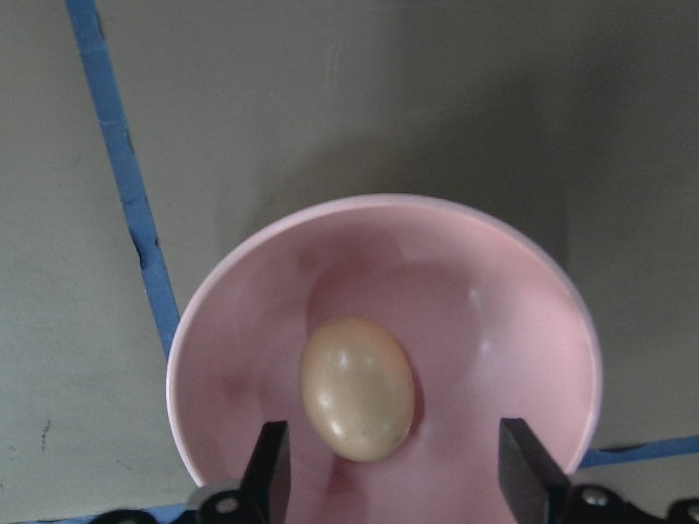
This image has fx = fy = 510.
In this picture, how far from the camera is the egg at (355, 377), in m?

0.182 metres, roughly.

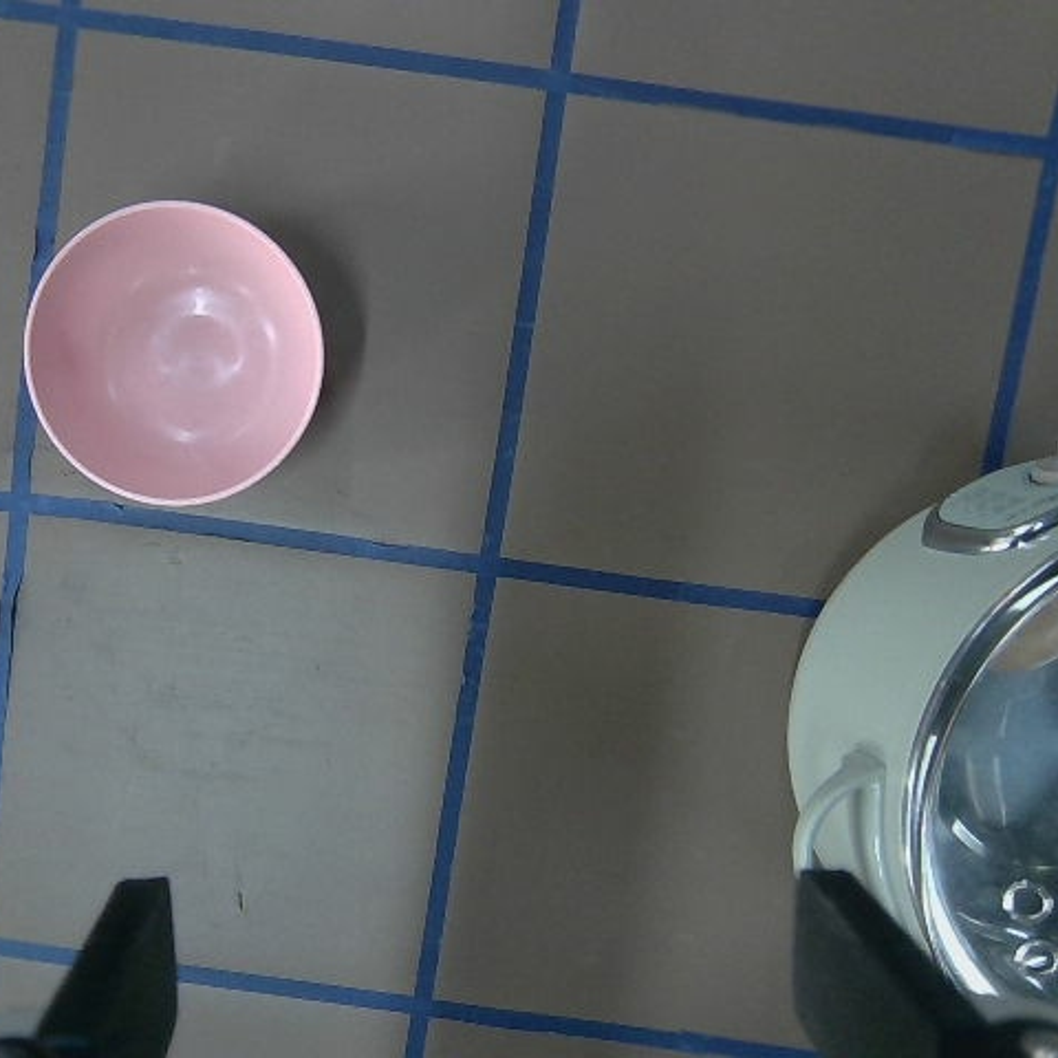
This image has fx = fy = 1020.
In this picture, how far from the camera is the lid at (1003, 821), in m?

0.474 metres, roughly.

